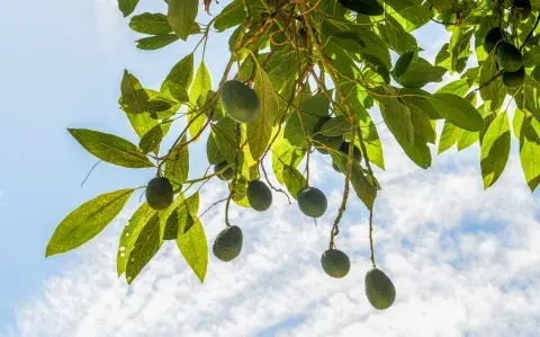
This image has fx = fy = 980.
Operator: What gripper opening do I need for the green avocado at pixel [379, 290]?
Robot: Approx. 0.06 m.
Operator: Is it the green leaf at pixel [263, 116] or the green avocado at pixel [379, 290] that's larger?
Robot: The green leaf.
Operator: Please work out how wide the unripe avocado at pixel [240, 102] is.
Robot: Approx. 0.07 m.
